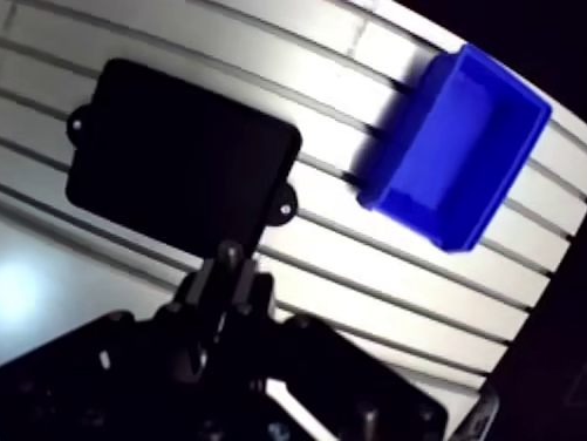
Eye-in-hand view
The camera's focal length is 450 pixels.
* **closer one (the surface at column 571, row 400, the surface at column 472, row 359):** surface at column 472, row 359
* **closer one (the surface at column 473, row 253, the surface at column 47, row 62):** surface at column 47, row 62
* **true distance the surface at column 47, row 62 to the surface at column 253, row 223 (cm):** 27.0
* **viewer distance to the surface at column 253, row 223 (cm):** 43.1
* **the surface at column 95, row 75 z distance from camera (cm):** 39.3
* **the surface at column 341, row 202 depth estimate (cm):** 43.6
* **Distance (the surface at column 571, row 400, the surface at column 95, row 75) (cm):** 222.2
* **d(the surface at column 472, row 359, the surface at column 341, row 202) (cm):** 26.2
